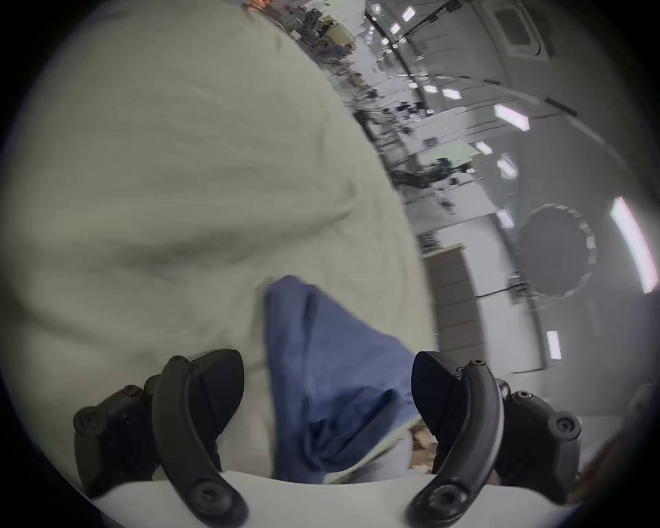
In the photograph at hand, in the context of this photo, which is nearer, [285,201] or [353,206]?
[285,201]

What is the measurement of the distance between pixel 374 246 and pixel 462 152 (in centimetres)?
445.0

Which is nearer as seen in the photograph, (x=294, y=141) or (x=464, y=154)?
(x=294, y=141)

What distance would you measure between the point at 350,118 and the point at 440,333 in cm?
132.6

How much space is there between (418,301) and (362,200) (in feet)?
1.752

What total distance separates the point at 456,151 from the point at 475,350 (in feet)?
13.752

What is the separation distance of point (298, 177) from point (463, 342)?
1359 mm

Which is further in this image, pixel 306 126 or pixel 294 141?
pixel 306 126

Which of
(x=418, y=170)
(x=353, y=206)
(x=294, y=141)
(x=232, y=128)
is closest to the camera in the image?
(x=232, y=128)

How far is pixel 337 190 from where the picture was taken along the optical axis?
25.5cm

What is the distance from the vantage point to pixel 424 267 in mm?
1449

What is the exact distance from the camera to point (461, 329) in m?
1.068

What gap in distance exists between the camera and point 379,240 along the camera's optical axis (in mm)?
381

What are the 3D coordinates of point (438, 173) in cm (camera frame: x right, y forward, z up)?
(156.9, 236.1, 133.2)

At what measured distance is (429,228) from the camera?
9.673 feet

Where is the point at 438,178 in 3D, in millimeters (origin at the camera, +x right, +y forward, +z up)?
(1564, 2364, 1254)

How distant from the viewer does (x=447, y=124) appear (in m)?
4.206

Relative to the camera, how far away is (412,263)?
0.820 meters

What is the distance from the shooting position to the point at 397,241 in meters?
0.581

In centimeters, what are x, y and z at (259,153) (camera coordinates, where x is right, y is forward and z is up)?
(-5.9, 13.8, 9.2)

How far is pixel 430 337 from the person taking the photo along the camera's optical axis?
91.4 centimetres

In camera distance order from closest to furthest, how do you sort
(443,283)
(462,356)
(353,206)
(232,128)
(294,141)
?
(232,128) < (294,141) < (353,206) < (462,356) < (443,283)

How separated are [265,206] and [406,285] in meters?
0.496
